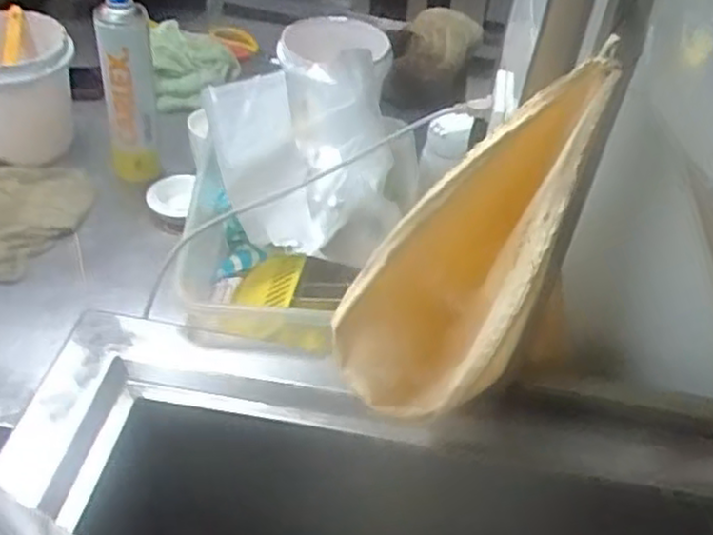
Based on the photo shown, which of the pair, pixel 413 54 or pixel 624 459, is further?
pixel 413 54

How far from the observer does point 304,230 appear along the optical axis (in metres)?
0.818

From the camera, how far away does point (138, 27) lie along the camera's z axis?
2.883 feet

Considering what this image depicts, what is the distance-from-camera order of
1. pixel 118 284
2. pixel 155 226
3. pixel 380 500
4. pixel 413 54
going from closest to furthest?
pixel 380 500 → pixel 118 284 → pixel 155 226 → pixel 413 54

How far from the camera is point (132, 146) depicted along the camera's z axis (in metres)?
0.988

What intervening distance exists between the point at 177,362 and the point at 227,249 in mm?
236

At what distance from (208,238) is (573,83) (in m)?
0.545

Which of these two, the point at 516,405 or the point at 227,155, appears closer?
the point at 516,405

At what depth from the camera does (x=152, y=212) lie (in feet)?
3.213

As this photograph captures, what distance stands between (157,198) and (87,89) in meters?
0.291

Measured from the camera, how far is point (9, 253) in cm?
87.6

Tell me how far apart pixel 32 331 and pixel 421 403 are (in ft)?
1.666

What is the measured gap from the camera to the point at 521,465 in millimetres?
710

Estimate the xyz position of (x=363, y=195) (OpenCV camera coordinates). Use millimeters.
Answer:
(7, -77, 814)

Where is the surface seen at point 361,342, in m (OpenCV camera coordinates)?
(0.003, 0.051, 0.513)

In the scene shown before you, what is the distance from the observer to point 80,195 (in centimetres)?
93.8

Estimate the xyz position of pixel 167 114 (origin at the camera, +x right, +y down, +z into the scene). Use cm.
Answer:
(-28.6, -23.1, 114.4)

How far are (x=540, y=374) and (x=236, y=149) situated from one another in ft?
1.318

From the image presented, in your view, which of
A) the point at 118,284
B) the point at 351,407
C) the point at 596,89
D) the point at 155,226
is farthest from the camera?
the point at 155,226

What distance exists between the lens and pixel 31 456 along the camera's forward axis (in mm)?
641

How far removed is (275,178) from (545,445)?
15.10 inches

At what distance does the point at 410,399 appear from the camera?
0.507 meters

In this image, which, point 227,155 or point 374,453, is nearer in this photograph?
point 374,453
